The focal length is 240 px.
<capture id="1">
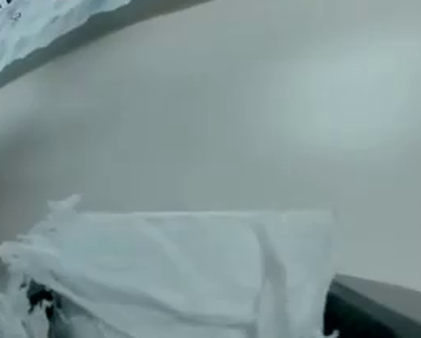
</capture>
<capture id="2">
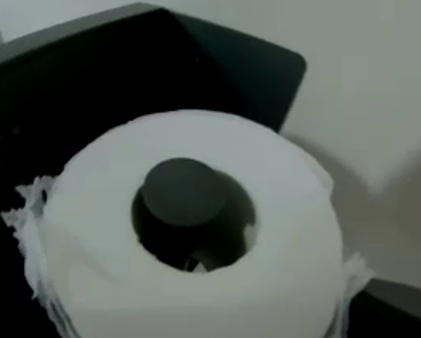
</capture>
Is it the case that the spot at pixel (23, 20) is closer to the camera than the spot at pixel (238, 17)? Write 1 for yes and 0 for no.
0
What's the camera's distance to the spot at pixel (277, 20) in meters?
0.086 meters.
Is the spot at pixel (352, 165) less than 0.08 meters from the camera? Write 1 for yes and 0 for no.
0
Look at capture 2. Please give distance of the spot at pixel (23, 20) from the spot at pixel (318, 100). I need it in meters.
0.313 meters.
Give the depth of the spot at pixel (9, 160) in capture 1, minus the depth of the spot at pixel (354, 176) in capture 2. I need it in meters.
0.159 meters.
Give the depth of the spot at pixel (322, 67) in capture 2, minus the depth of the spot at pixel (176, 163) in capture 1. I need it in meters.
-0.094 meters.
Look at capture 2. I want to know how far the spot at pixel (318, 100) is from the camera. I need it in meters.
0.098 meters.
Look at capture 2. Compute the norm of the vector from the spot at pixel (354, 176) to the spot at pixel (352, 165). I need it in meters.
0.007 meters.
